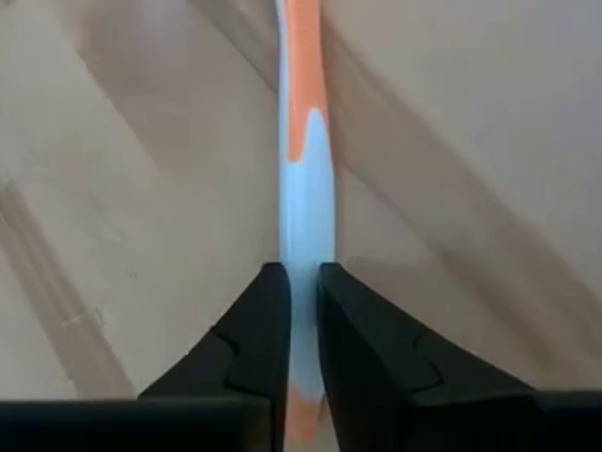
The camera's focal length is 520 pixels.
Q: Tell me how far it is between the orange-and-white brush at pixel (299, 128) and the point at (39, 243). Report lengths in cm. Format: JSON
A: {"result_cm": 8.3}
Q: Can you tell me whether the point at (449, 51) or the point at (377, 340) is closer to the camera? Format: JSON
A: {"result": "point at (377, 340)"}
Q: Can you tell how far the orange-and-white brush at pixel (299, 128) is from the camera (cm)? Format: JSON
A: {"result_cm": 10.9}
Q: The point at (39, 243) vs the point at (200, 48): is the first one farther from the camera? Format: JSON
A: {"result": true}
Q: how far away is the point at (428, 50) from the camera in this shot
Report lengths in cm. Format: JSON
A: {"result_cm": 10.2}
Q: Give me the depth of the point at (219, 69). Report lengths in cm. Format: JSON
A: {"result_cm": 11.8}
Q: Quick one: depth of the point at (289, 195) (cm)? Format: JSON
A: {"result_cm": 11.1}
Q: If you stretched a string from the point at (377, 340) straight to the point at (219, 69), how long would it be (cm)? Format: JSON
A: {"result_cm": 7.5}
